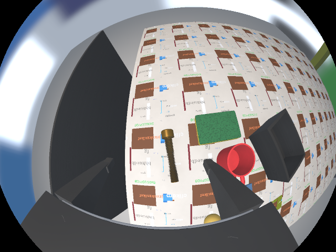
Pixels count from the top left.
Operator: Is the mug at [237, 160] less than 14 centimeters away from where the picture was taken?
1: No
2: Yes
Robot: 1: No
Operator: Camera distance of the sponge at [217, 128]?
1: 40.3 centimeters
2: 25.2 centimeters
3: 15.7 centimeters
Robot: 2: 25.2 centimeters
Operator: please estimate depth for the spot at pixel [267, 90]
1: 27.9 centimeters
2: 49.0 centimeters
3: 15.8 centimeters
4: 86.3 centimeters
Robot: 1: 27.9 centimeters
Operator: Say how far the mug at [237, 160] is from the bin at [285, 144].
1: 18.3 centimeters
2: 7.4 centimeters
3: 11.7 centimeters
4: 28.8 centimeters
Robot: 1: 18.3 centimeters
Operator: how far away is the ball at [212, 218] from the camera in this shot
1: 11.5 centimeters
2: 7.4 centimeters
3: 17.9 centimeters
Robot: 3: 17.9 centimeters
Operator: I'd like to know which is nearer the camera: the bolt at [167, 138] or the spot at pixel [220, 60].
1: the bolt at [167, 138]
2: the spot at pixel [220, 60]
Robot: 1: the bolt at [167, 138]
